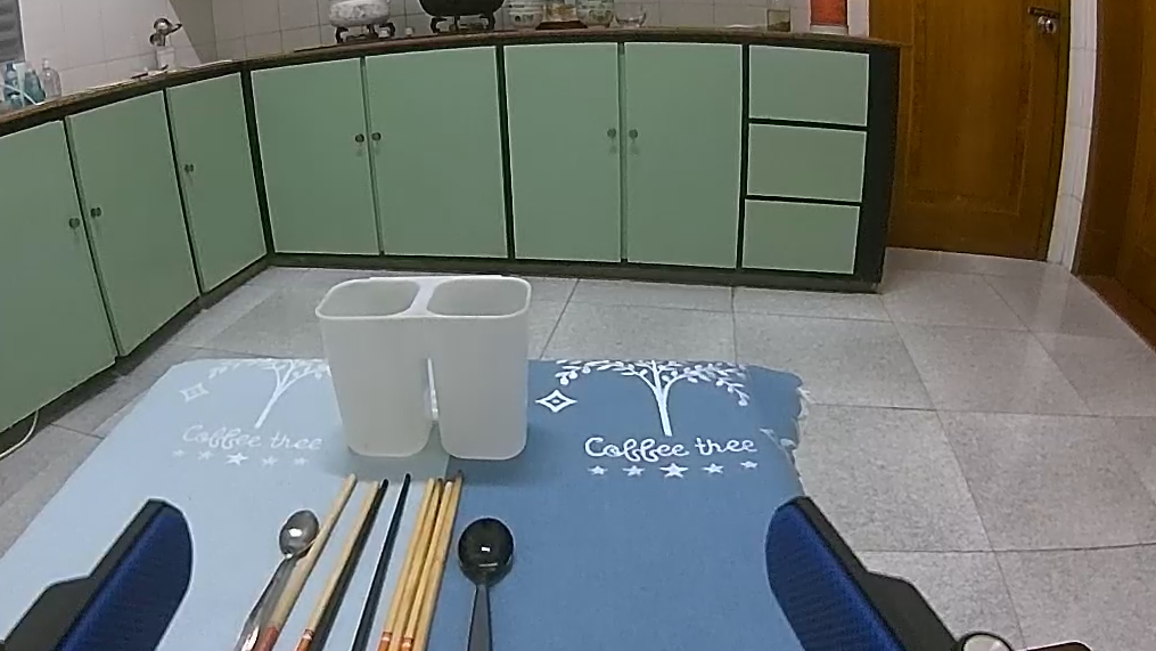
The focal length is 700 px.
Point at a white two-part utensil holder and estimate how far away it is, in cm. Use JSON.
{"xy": [386, 332], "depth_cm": 48.3}
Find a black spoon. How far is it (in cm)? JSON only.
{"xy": [488, 547], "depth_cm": 41.7}
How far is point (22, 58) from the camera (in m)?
1.86
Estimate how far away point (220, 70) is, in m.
2.17
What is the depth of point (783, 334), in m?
1.78
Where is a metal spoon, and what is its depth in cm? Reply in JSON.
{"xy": [297, 532], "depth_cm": 44.5}
